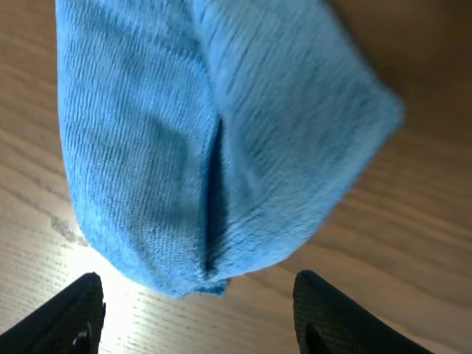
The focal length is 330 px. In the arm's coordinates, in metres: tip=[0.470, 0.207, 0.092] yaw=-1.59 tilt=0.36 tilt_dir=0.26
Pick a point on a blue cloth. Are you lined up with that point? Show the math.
Blue cloth: pixel (183, 65)
Where the gripper would land: (206, 240)
Gap right in the picture ≈ -0.013 m
Gap up in the picture ≈ 0.085 m
Picture right, in the arm's axes = (cos(yaw), sin(yaw)) = (cos(-1.59), sin(-1.59)) = (-0.019, -1.000)
Picture up, in the arm's axes = (-sin(yaw), cos(yaw)) = (1.000, -0.019)
Move = gap right × picture right + gap up × picture up = -0.013 × (-0.019, -1.000) + 0.085 × (1.000, -0.019) = (0.085, 0.011) m
Target = tip + move = (0.470, 0.207) + (0.085, 0.011) = (0.555, 0.218) m
Distance to move = √(0.085² + 0.011²) = 0.086 m
Lined up (within 0.02 m)? 0.086 ≥ 0.02, so no
